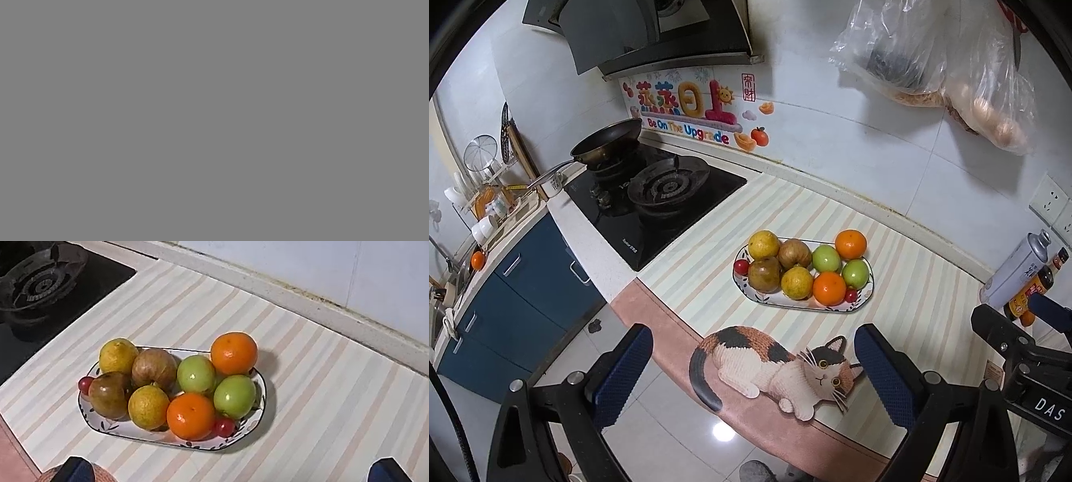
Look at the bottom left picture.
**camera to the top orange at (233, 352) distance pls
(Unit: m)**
0.452

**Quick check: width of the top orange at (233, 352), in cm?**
6.4

